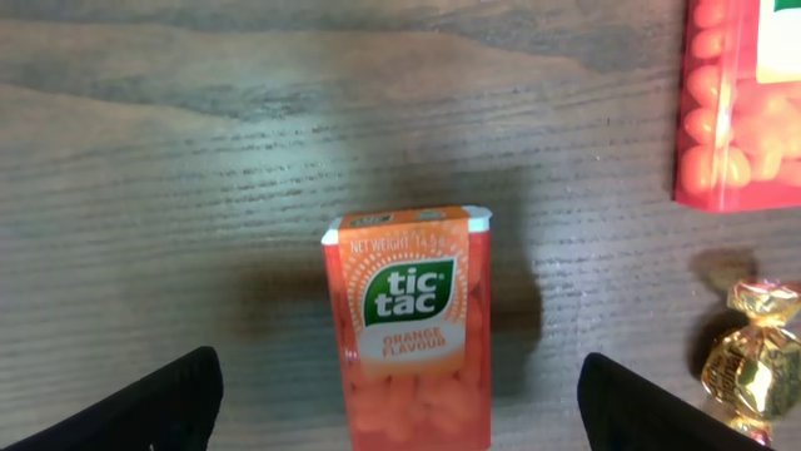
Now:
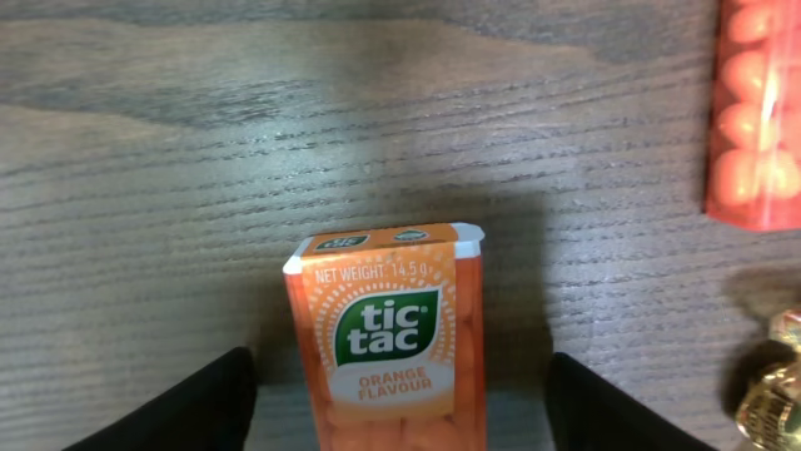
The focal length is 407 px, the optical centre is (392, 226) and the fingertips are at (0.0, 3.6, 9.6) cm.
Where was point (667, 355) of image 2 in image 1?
[644, 323]
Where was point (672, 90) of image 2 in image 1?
[647, 96]
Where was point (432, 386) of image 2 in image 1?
[446, 344]
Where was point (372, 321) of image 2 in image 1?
[396, 286]
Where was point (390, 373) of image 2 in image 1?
[410, 332]
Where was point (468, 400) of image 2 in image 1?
[476, 358]
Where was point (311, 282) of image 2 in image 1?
[346, 252]
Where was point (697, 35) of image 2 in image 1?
[667, 52]
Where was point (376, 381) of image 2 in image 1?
[398, 340]
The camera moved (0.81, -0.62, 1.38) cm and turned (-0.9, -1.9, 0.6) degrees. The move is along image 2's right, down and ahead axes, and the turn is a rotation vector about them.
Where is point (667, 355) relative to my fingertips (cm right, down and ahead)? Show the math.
Match in image 1: (644, 323)
Lens distortion: small
With the camera's turn undone = (644, 323) rotated by (0.9, 1.9, -0.6) degrees = (663, 316)
Disparity in y = 316 - 355 = -39 px
Pixels from centre = 316 - 226 = 90 px
Depth = (focal length · move down - pixels from centre · move ahead) / disparity = (407 · (-0.62) - 90 · 1.38) / (-39) = (-252.34 - 124.2) / (-39) = -376.54 / (-39) = 9.7 cm
Right of the camera = (x - centre x) · depth / focal length = (667 - 392) · 9.7 / 407 = 6.6 cm
Down from the camera = (y - centre y) · depth / focal length = (355 - 226) · 9.7 / 407 = 3.1 cm
Offset = (right, down, depth) - fingertips = (6.6, 3.1, 9.7) - (0.0, 3.6, 9.6) = (6.6, -0.5, 0.1) cm
Would closing now pinch that exact spot? no
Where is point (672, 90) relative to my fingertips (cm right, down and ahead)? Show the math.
Match in image 1: (647, 96)
Lens distortion: small
With the camera's turn undone = (647, 96) rotated by (0.9, 1.9, -0.6) degrees = (666, 83)
Disparity in y = 83 - 90 = -7 px, too small to triangulate
Estimated depth ≈ 8.2 cm
Right of the camera = (x - centre x) · depth / focal length = (672 - 392) · 8.2 / 407 = 5.6 cm
Down from the camera = (y - centre y) · depth / focal length = (90 - 226) · 8.2 / 407 = -2.7 cm
Offset = (right, down, depth) - fingertips = (5.6, -2.7, 8.2) - (0.0, 3.6, 9.6) = (5.6, -6.3, -1.4) cm
Would closing now pinch that exact spot? no
